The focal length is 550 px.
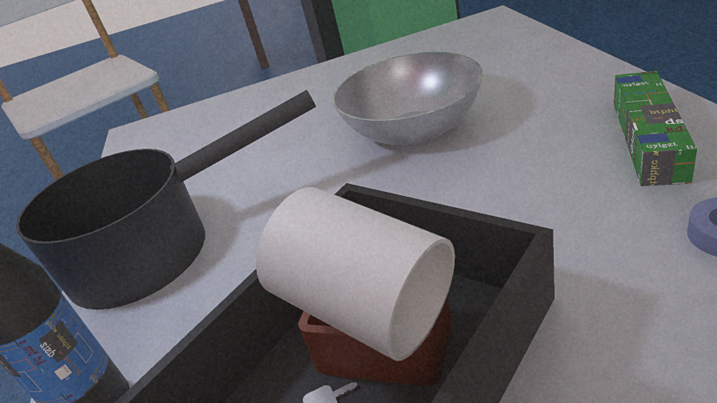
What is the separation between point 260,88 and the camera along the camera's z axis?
0.987 metres

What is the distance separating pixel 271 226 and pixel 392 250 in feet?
0.280

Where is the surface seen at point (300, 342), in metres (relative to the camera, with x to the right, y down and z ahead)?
(-0.050, 0.122, 0.474)

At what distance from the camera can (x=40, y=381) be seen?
40.7cm

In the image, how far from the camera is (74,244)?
1.708 ft

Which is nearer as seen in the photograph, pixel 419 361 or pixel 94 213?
pixel 419 361

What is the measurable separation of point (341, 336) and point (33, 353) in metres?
0.222

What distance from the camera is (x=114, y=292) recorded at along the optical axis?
56.1 cm

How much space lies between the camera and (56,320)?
15.83 inches

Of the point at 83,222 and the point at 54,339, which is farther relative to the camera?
the point at 83,222

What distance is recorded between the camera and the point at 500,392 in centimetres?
38.8

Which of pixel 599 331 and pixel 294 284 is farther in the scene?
pixel 599 331

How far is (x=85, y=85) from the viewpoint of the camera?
180.8 cm

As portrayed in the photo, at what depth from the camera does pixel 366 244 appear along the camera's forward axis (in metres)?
0.328

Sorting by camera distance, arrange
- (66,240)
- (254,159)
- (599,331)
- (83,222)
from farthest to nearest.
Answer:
(254,159) > (83,222) > (66,240) > (599,331)

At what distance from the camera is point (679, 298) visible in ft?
1.405

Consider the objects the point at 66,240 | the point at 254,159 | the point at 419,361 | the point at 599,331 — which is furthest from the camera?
the point at 254,159

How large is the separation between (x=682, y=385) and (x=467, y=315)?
0.157 m

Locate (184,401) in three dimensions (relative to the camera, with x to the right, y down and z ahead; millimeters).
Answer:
(-129, 148, 407)

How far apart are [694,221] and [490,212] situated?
0.179 meters

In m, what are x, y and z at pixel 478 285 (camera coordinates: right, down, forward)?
(0.105, 0.074, 0.481)

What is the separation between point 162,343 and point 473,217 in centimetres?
31.0

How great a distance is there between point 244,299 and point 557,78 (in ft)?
1.820
